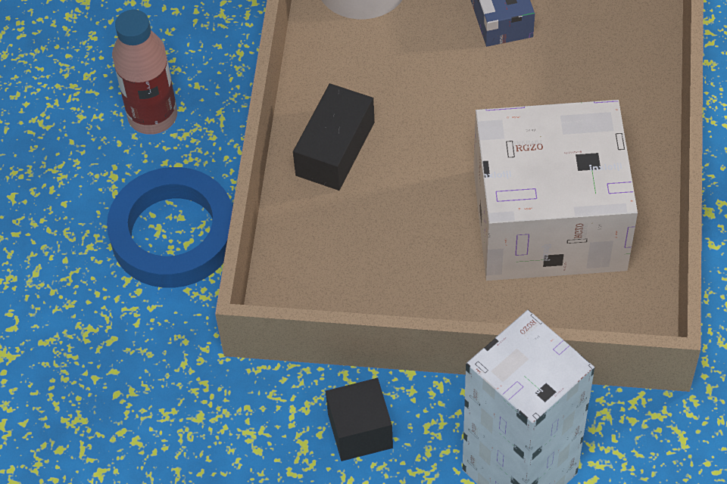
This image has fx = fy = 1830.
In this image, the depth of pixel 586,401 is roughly 4.6 feet.
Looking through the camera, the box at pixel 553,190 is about 5.1 feet away.
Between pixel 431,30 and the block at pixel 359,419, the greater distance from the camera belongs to pixel 431,30.
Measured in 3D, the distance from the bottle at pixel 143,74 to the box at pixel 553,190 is 1.3 feet.
